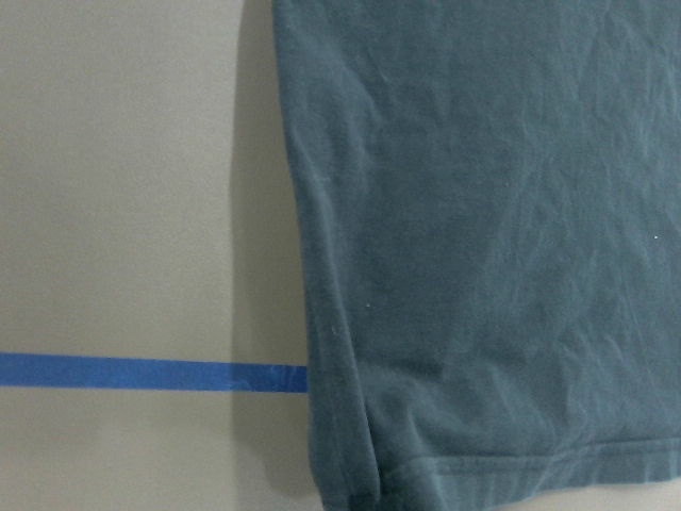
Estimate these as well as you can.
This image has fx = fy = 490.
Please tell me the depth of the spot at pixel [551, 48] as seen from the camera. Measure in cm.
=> ~24.9 cm.
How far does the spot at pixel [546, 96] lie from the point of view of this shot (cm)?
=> ~24.5 cm.
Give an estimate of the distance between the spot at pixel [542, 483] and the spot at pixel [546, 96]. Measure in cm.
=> ~18.6 cm.
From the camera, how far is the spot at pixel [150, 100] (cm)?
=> ~16.7 cm.
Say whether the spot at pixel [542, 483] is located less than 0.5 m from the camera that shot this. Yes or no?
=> Yes.
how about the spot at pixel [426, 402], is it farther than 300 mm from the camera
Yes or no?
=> No.
